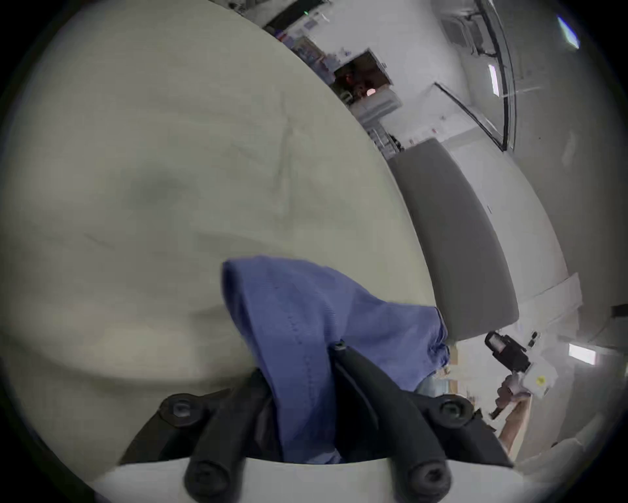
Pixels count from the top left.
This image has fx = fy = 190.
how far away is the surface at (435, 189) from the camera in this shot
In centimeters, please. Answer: 107.9 centimeters from the camera.
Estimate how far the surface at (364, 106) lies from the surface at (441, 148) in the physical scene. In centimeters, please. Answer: roughly 595.2 centimeters
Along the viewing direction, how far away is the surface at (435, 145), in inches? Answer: 44.1 inches, roughly.
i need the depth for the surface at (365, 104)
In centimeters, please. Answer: It's 508.1 centimeters away.
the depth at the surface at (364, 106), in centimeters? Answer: Somewhere near 512.2 centimeters.
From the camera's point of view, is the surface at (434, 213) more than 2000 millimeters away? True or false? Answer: false
